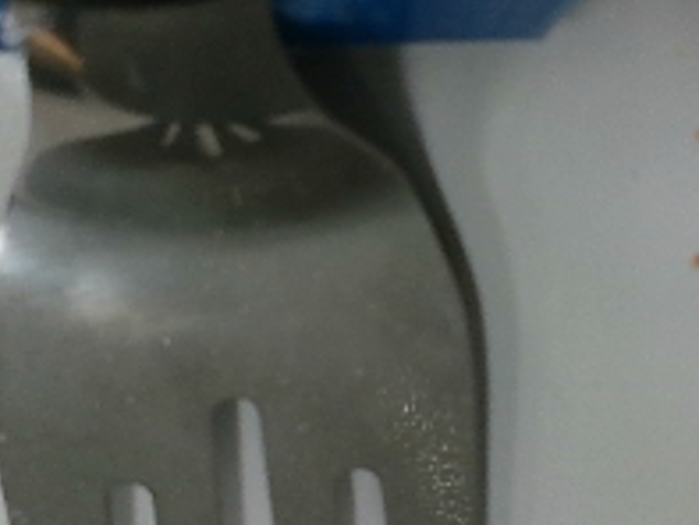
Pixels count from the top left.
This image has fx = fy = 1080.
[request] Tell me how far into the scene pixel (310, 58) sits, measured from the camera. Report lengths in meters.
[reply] 0.088 m
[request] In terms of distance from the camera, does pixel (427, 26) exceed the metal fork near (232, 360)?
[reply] nope
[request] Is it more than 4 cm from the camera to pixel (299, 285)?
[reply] yep
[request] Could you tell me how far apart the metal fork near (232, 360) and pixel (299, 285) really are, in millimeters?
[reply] 9 mm
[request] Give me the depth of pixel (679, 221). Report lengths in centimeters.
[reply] 9.3 cm
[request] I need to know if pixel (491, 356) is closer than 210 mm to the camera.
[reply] yep
